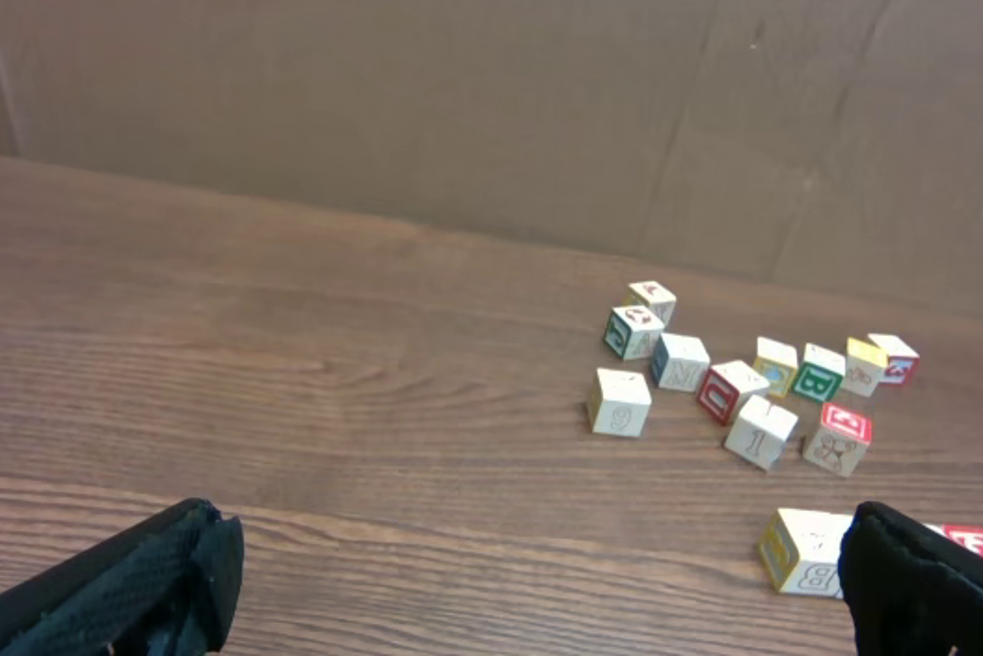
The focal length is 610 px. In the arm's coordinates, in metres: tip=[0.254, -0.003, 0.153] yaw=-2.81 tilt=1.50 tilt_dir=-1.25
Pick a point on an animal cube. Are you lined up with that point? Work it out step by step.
Animal cube: at (619, 401)
Going straight down, the gripper lands: below the image
Gap right in the image ≈ 0.086 m
Gap up in the image ≈ 0.223 m
Image right, in the arm's axes = (cos(yaw), sin(yaw)) = (cos(-2.81), sin(-2.81)) = (-0.946, -0.326)
Image up, in the arm's axes = (-sin(yaw), cos(yaw)) = (0.326, -0.946)
Move = gap right × image right + gap up × image up = 0.086 × (-0.946, -0.326) + 0.223 × (0.326, -0.946) = (-0.009, -0.239) m
Target = tip + move = (0.254, -0.003) + (-0.009, -0.239) = (0.245, -0.242) m
Distance to move = √((-0.009)² + (-0.239)²) = 0.239 m
Lined up (within 0.02 m)? 0.239 ≥ 0.02, so no
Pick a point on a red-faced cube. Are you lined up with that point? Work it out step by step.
Red-faced cube: at (734, 382)
Going straight down, the gripper lands: below the image
Gap right in the image ≈ 0.169 m
Gap up in the image ≈ 0.259 m
Image right, in the arm's axes = (cos(yaw), sin(yaw)) = (cos(-2.81), sin(-2.81)) = (-0.946, -0.326)
Image up, in the arm's axes = (-sin(yaw), cos(yaw)) = (0.326, -0.946)
Move = gap right × image right + gap up × image up = 0.169 × (-0.946, -0.326) + 0.259 × (0.326, -0.946) = (-0.075, -0.300) m
Target = tip + move = (0.254, -0.003) + (-0.075, -0.300) = (0.179, -0.303) m
Distance to move = √((-0.075)² + (-0.300)²) = 0.309 m
Lined up (within 0.02 m)? 0.309 ≥ 0.02, so no
